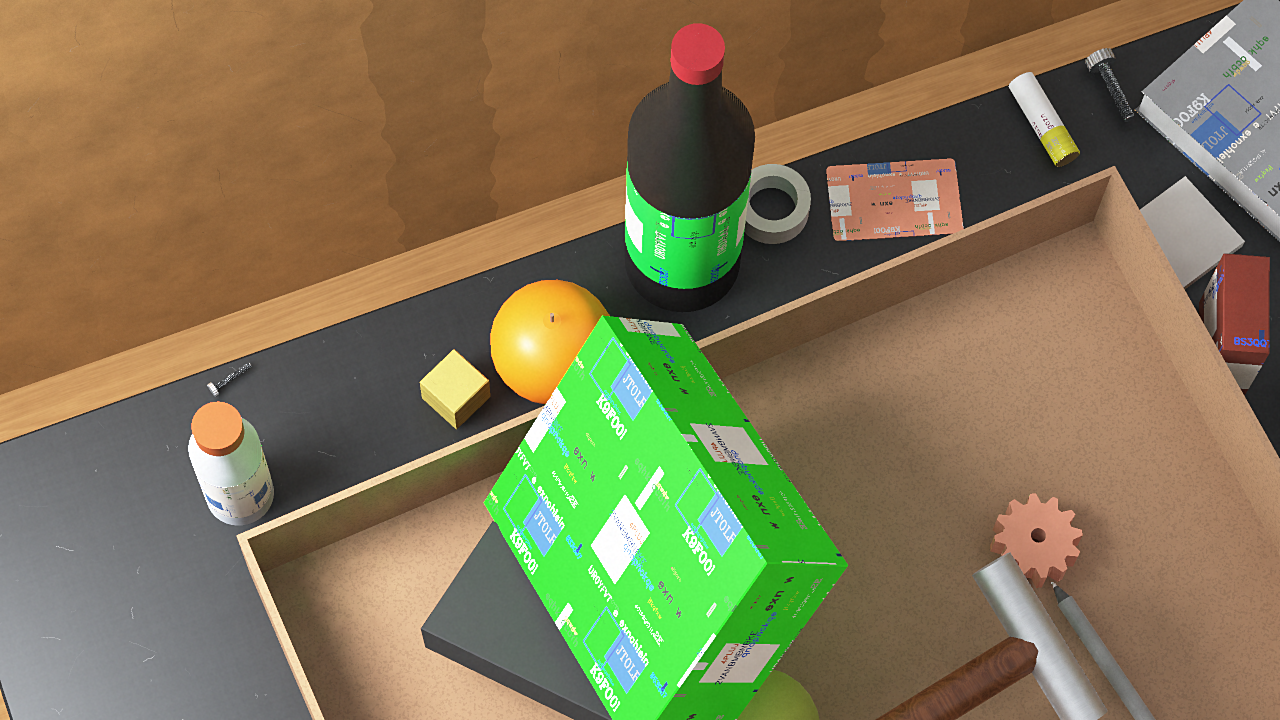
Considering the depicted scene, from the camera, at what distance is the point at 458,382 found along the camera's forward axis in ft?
6.18

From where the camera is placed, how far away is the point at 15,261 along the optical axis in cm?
234.0

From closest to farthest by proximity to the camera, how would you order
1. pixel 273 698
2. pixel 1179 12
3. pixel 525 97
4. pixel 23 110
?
pixel 273 698 → pixel 23 110 → pixel 525 97 → pixel 1179 12

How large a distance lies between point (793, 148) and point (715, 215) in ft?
2.83

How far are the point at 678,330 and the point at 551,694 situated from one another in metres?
0.23

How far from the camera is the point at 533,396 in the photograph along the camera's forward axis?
73.72 inches

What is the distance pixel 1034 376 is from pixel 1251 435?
151 mm

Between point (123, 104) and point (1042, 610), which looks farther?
point (123, 104)

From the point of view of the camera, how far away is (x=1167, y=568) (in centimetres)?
187.6

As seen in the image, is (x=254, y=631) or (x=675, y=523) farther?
(x=254, y=631)

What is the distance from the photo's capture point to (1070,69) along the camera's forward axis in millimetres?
2005

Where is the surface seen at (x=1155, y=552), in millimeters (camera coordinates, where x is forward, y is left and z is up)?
(1880, -325, -121)

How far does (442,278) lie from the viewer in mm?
2603

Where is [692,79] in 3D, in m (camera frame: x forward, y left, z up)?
(1.675, -0.029, 0.158)

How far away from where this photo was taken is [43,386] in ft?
8.40

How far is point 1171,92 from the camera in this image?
1968mm

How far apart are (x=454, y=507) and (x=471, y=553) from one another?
0.07 metres
